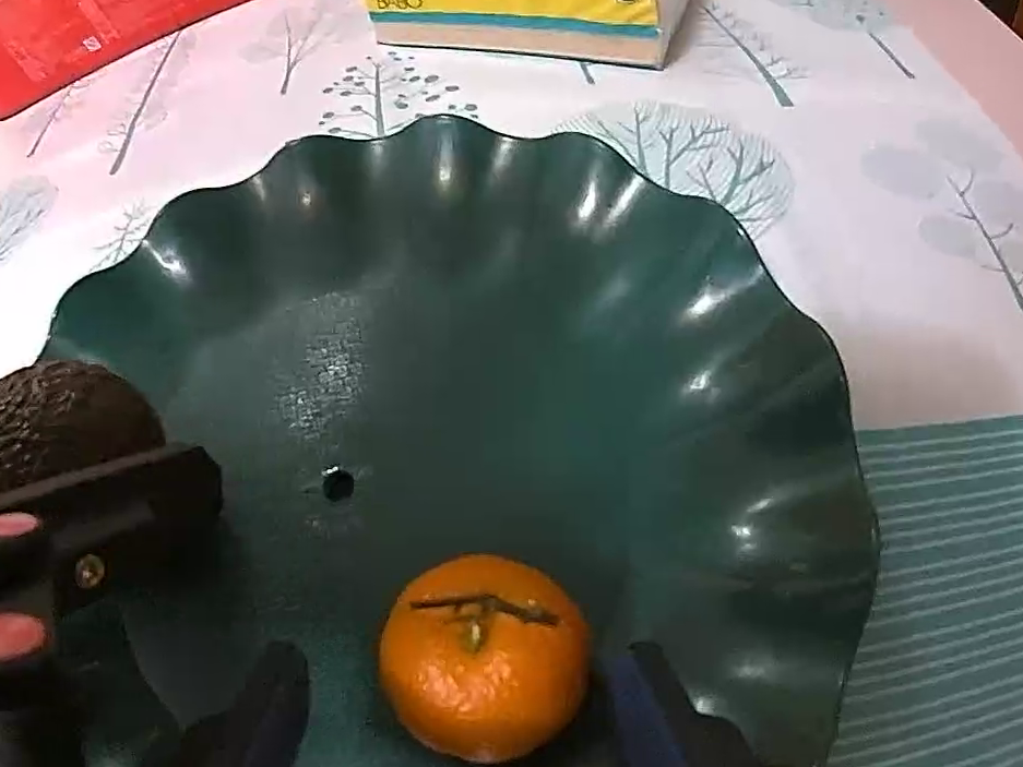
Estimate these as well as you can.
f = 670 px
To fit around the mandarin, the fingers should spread 3.8 cm.
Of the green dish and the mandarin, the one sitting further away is the green dish.
